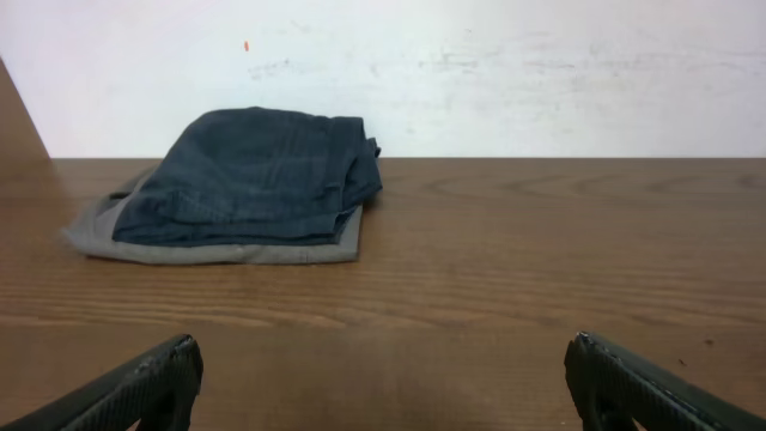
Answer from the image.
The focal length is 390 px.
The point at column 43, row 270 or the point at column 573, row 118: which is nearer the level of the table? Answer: point at column 43, row 270
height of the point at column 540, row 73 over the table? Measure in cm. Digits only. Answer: 12.9
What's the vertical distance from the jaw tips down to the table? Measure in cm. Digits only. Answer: 16.7
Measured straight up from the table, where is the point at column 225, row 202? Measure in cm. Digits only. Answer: 4.8
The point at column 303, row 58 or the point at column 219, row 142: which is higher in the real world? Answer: point at column 303, row 58
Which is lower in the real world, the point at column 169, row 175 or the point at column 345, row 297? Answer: point at column 345, row 297
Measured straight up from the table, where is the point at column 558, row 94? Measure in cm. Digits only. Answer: 10.0
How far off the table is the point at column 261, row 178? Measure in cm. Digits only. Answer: 4.6
